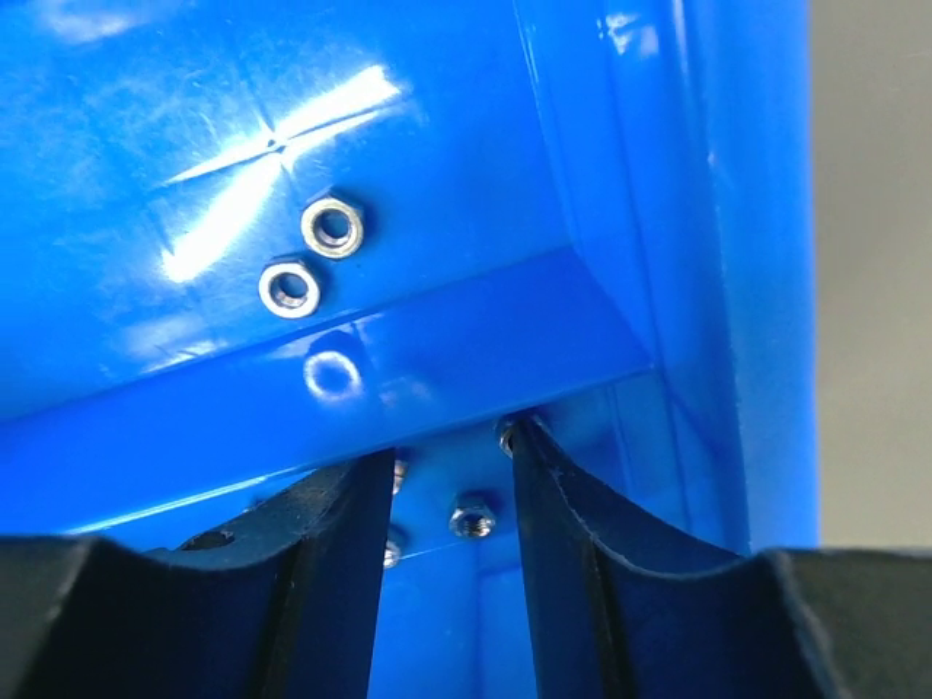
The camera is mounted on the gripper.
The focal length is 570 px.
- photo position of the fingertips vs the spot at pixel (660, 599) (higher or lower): Higher.
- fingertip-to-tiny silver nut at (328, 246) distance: 56 millimeters.
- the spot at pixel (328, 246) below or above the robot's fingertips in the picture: Above.
